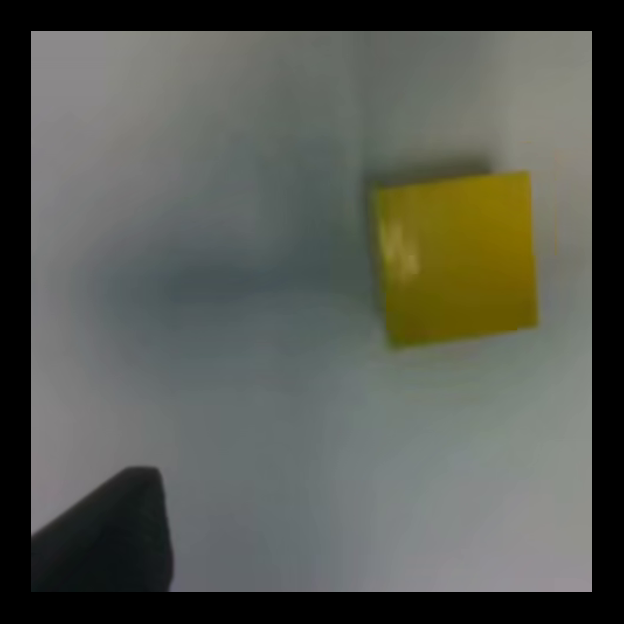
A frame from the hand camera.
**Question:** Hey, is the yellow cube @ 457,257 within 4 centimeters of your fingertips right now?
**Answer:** No.

